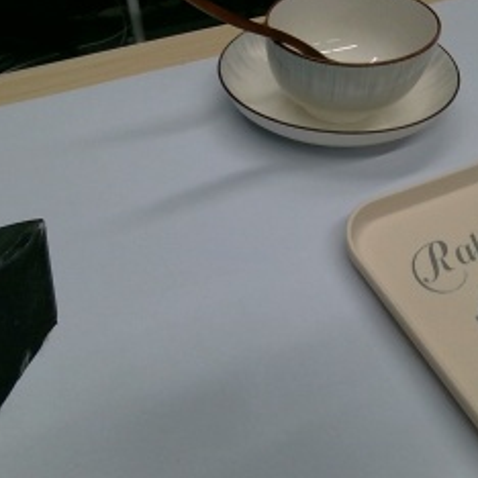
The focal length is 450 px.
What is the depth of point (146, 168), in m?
0.310
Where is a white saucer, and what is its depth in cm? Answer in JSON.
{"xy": [274, 105], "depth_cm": 35.0}
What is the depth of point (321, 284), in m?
0.244
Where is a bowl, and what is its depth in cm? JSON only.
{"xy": [370, 27], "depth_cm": 33.3}
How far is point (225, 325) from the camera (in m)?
0.229
